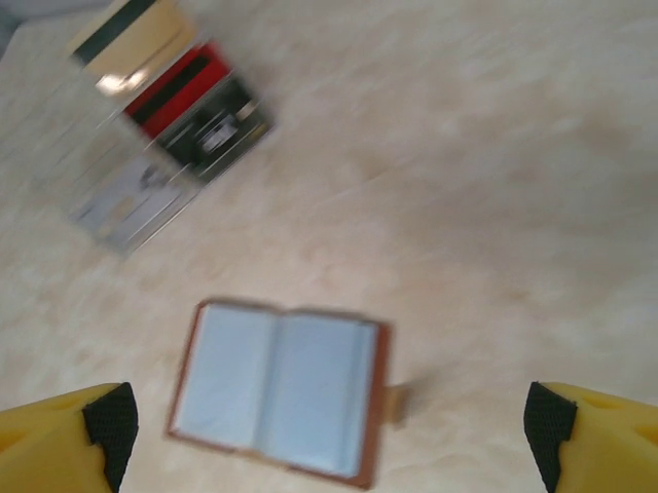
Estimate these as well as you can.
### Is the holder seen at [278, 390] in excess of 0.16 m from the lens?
Yes

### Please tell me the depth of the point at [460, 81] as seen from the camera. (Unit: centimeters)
About 32.5 cm

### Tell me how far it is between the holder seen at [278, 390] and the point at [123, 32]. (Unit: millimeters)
About 311 mm

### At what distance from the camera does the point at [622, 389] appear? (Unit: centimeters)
About 22.5 cm

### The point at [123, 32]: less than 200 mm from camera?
No

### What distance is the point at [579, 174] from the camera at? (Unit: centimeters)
About 27.1 cm

